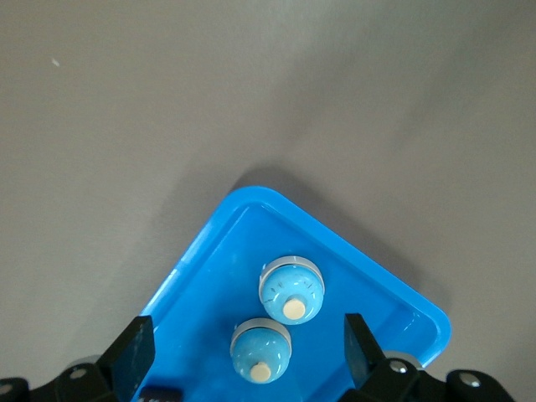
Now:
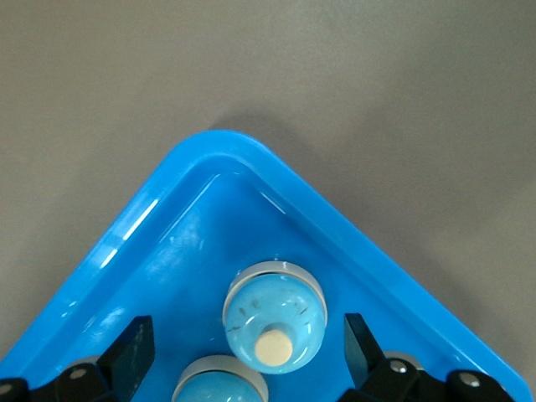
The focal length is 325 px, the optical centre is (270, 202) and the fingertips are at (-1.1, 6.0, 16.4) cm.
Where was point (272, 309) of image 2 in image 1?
[290, 287]
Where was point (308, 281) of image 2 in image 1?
[310, 267]
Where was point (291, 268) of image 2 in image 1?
[299, 260]
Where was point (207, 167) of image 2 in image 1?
[243, 207]
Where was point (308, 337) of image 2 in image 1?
[314, 300]
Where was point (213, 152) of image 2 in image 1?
[248, 200]
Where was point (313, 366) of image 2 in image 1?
[318, 318]
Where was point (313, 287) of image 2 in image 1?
[314, 270]
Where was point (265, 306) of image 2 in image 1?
[286, 286]
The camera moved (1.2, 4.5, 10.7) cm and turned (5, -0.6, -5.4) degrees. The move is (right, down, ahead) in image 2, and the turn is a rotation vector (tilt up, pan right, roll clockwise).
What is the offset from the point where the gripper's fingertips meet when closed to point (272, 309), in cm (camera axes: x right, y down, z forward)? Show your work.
In image 1: (290, 287)
Lens distortion: small, but the parallax is too slight for a reliable depth
Depth ≈ 16.9 cm
Right of the camera = (x - centre x) × depth / focal length = (272 - 270) × 16.9 / 325 = 0.1 cm
Down from the camera = (y - centre y) × depth / focal length = (309 - 202) × 16.9 / 325 = 5.6 cm
Offset = (right, down, depth) - fingertips = (0.1, 5.6, 16.9) - (-1.1, 6.0, 16.4) = (1.2, -0.4, 0.5) cm
Between the fingers? maybe
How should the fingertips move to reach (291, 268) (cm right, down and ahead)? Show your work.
In image 1: (299, 260)
Lens distortion: small
Without the rotation = (299, 260) rotated by (-5, 0.6, 5.4) degrees = (296, 293)
Parallax in y = 293 - 268 = 25 px
Pixels from centre = 293 - 202 = 91 px
Depth = (focal length × move down - pixels from centre × move ahead) / parallax = (325 × 4.5 - 91 × 10.7) / 25 = (1462.5 - 973.7) / 25 = 488.8 / 25 = 19.6 cm
Right of the camera = (x - centre x) × depth / focal length = (291 - 270) × 19.6 / 325 = 1.3 cm
Down from the camera = (y - centre y) × depth / focal length = (268 - 202) × 19.6 / 325 = 4.0 cm
Offset = (right, down, depth) - fingertips = (1.3, 4.0, 19.6) - (-1.1, 6.0, 16.4) = (2.4, -2.0, 3.2) cm
Between the fingers? no
